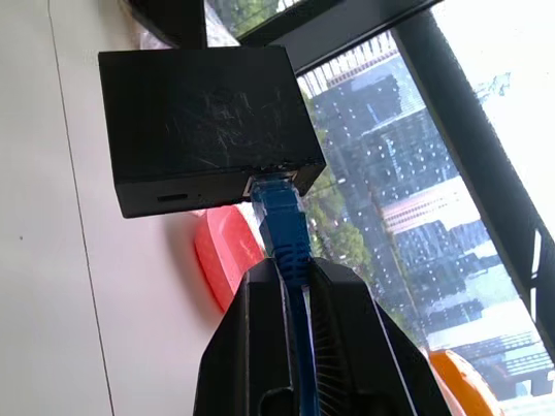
What's the small black box's width?
(A) 3 centimetres
(B) 6 centimetres
(C) 2 centimetres
(D) 4 centimetres
(B)
Give me the range from the camera to the small black box.
(A) 11 centimetres
(B) 8 centimetres
(C) 5 centimetres
(D) 16 centimetres
(A)
